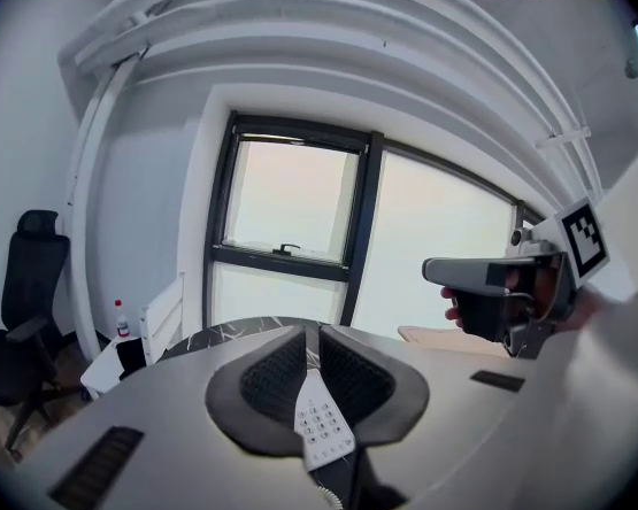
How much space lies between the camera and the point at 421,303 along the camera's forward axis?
120.0 cm

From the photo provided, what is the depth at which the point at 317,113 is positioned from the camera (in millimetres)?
805

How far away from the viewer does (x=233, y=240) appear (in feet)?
3.466

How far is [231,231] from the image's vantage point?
1043 millimetres

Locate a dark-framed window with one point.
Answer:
[293, 236]

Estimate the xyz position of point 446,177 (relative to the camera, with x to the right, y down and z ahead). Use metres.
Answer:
(0.968, -0.567, 1.064)

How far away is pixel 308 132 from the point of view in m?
0.894

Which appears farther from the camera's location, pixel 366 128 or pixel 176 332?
pixel 366 128

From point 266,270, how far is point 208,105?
97.8 centimetres

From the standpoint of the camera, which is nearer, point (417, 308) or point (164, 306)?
point (164, 306)

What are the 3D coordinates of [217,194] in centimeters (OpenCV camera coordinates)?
(-60.9, -35.7, 91.2)

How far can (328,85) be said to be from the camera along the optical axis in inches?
24.02

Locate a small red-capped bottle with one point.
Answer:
[120, 316]

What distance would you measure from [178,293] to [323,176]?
101.1 cm

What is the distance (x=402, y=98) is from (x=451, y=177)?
74.9 centimetres

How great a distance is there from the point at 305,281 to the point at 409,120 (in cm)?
112.6

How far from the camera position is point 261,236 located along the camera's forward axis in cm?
106.8

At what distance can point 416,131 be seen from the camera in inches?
30.64

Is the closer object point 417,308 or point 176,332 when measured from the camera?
point 176,332
